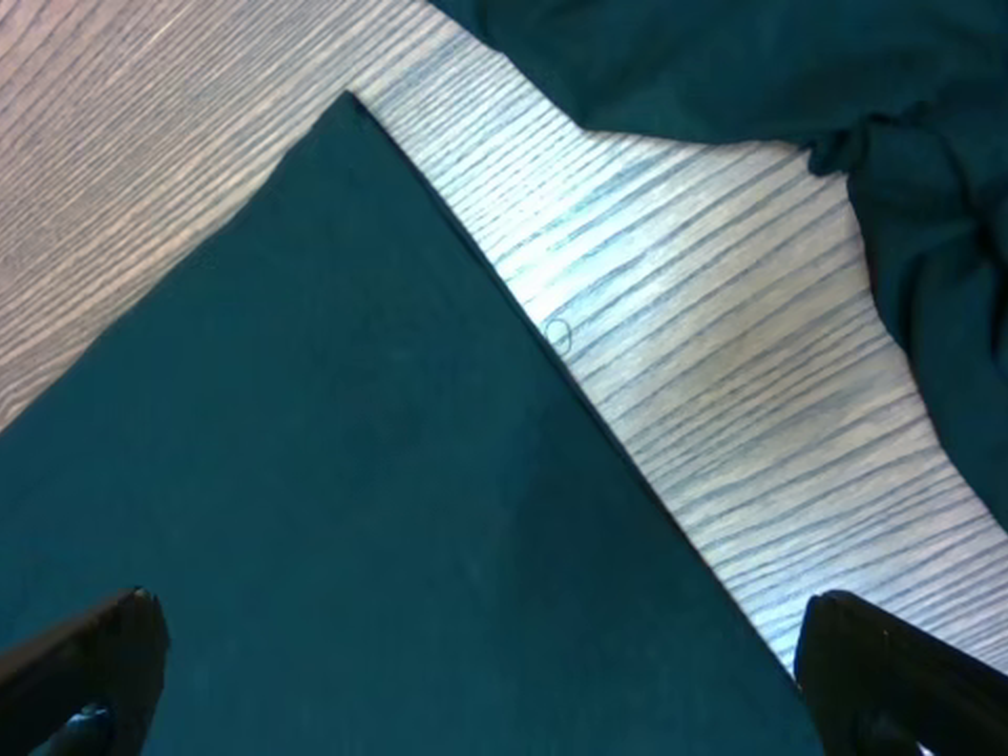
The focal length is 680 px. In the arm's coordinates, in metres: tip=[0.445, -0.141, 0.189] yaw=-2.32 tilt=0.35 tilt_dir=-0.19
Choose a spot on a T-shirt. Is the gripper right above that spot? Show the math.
T-shirt: pixel (299, 463)
Going straight down, the gripper lands at: (571, 400)
Gap right in the picture ≈ -0.122 m
Gap up in the picture ≈ -0.034 m
Picture right, in the arm's axes = (cos(yaw), sin(yaw)) = (cos(-2.32), sin(-2.32)) = (-0.681, -0.732)
Picture up, in the arm's axes = (-sin(yaw), cos(yaw)) = (0.732, -0.681)
Move = gap right × picture right + gap up × picture up = -0.122 × (-0.681, -0.732) + (-0.034) × (0.732, -0.681) = (0.058, 0.112) m
Goal = tip + move = (0.445, -0.141) + (0.058, 0.112) = (0.503, -0.029) m
Length of the move = √(0.058² + 0.112²) = 0.126 m
Lined up (within 0.02 m)? 0.126 ≥ 0.02, so no
